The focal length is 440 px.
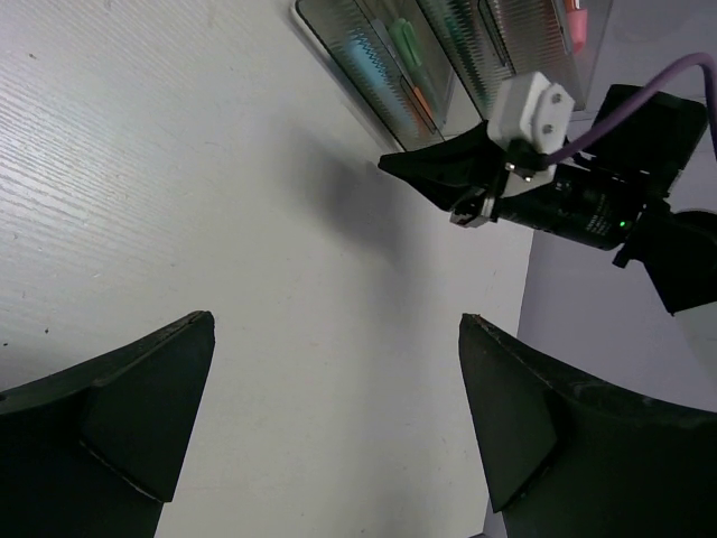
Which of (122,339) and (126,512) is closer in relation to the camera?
(126,512)

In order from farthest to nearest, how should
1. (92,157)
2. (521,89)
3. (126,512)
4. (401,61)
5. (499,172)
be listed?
(401,61), (499,172), (521,89), (92,157), (126,512)

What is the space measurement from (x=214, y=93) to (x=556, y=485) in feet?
0.939

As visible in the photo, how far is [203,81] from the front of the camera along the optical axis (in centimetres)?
27.7

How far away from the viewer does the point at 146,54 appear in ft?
0.811

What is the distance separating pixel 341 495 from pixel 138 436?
14.49 inches

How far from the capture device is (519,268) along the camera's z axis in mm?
800

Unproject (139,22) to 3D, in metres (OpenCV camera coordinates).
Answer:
(-0.118, -0.140, 0.243)

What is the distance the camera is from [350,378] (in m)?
0.418

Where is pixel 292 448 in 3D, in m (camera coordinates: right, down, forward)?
(-0.047, 0.145, 0.362)

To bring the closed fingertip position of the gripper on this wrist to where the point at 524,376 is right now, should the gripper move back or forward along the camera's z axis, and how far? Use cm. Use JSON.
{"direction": "back", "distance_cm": 5.8}

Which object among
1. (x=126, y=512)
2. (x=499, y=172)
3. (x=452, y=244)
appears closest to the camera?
(x=126, y=512)

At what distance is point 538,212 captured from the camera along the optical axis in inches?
13.17

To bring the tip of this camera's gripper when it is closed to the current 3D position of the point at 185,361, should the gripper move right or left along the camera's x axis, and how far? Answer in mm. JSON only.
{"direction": "left", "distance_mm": 42}

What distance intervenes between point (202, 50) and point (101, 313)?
0.171 m

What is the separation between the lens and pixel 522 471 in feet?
0.306

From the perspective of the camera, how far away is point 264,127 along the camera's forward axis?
318 millimetres

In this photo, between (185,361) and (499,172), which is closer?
(185,361)

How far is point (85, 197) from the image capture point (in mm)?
228

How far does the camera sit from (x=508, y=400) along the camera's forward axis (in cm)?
10.2

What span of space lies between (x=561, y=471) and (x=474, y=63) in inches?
16.22

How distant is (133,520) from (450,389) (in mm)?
545

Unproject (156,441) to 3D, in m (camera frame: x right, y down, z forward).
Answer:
(-0.048, 0.041, 0.107)

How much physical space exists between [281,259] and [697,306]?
29.8 cm

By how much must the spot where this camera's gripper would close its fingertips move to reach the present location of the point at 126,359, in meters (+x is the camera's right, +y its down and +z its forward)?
(-0.046, 0.003, -0.050)

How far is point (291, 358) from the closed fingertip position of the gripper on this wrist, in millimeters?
216

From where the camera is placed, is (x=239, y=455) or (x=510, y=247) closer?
(x=239, y=455)
